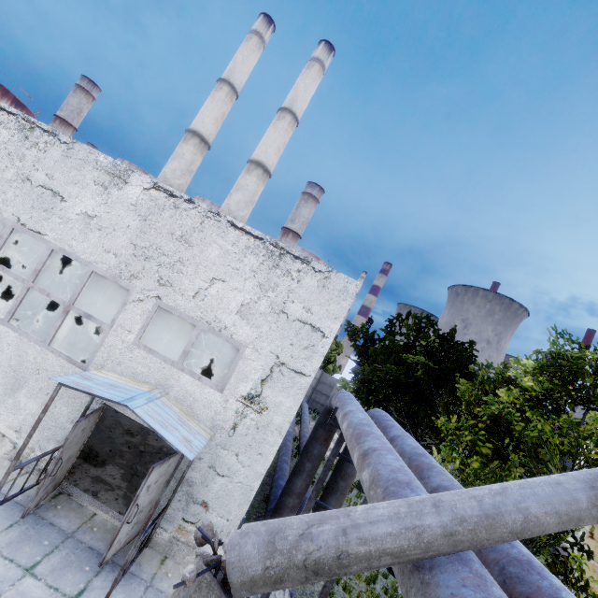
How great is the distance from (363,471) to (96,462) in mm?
8778

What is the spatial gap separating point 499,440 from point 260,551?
1094 centimetres

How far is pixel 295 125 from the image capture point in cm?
3008

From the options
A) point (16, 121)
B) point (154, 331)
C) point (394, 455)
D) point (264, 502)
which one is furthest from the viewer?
point (154, 331)

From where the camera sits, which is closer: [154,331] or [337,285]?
[337,285]

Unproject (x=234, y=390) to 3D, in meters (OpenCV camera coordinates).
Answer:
(-1.63, 2.29, 7.51)

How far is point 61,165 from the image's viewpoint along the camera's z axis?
8305mm

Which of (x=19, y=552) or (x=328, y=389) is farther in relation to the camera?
(x=328, y=389)

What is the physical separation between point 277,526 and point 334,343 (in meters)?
37.8

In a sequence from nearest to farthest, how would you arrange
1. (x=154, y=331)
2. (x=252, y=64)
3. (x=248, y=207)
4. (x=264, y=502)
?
(x=264, y=502) < (x=154, y=331) < (x=248, y=207) < (x=252, y=64)

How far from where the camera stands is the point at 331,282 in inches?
306

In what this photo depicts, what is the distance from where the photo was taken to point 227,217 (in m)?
8.03

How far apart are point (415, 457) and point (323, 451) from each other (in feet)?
12.1

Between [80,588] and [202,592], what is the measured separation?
6.32m

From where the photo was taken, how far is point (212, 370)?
20.0m

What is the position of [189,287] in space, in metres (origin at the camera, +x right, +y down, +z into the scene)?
(-2.88, -0.31, 7.83)

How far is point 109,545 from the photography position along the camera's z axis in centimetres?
608

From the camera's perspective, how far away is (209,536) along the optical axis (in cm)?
204

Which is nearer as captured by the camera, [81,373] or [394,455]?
[394,455]

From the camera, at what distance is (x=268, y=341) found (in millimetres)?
7629

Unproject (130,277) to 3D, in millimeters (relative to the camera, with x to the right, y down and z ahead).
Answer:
(-4455, -580, 7898)

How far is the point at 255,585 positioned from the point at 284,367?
18.7 ft

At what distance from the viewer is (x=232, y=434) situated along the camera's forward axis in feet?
24.2
